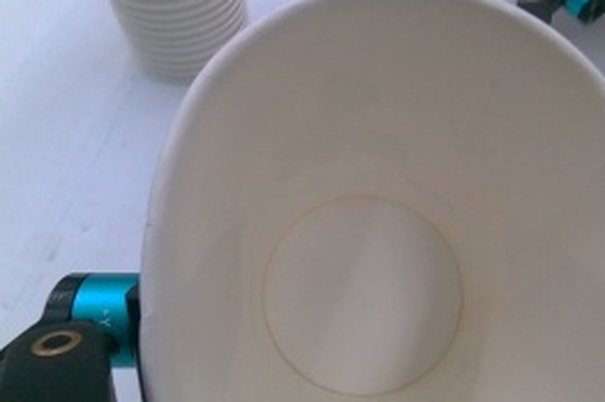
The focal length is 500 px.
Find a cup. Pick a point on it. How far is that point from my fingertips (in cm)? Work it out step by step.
Where the fingertips would meet: pixel (373, 273), depth ≈ 11.4 cm
Cup: pixel (178, 1), depth ≈ 24.7 cm
Ahead = object depth - fingertip depth = 24.7 - 11.4 = 13.3 cm
Right of the fingertips ≈ -8.5 cm
Down from the fingertips ≈ -12.6 cm
Straight-line distance = √(ahead² + right² + down²) = √(13.3² + (-8.5)² + (-12.6)²) = 20.2 cm
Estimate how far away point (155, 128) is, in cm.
27.7
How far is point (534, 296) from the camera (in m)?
0.094
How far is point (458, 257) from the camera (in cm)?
12.0
